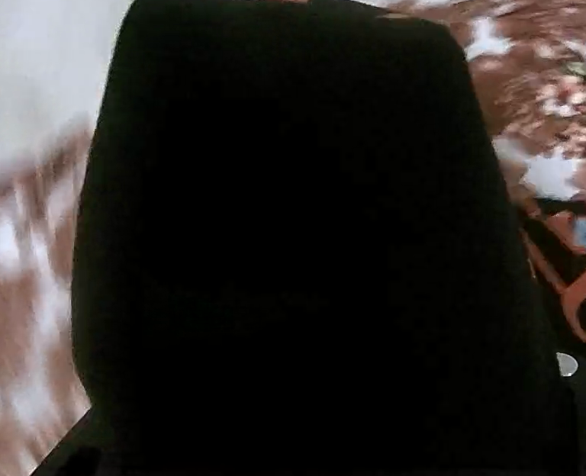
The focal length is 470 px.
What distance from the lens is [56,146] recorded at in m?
0.79

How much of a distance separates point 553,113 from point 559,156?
0.08m

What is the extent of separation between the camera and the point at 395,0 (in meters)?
0.64

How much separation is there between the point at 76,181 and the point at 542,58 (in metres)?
0.72

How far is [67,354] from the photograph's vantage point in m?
0.48

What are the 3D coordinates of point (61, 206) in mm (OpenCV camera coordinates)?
(-373, -35, 683)

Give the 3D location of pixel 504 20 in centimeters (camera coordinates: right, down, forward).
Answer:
(28.7, -30.1, 55.3)

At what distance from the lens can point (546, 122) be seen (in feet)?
1.52

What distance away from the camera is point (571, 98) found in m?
0.47

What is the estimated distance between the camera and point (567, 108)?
467mm

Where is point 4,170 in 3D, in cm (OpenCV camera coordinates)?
(-60.2, -10.4, 82.4)

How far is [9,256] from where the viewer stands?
660 mm

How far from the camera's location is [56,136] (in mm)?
813

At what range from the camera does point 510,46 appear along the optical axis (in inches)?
21.27

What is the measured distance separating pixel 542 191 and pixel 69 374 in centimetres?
53.3

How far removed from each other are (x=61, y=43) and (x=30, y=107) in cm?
15.7

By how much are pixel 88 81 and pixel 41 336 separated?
456mm
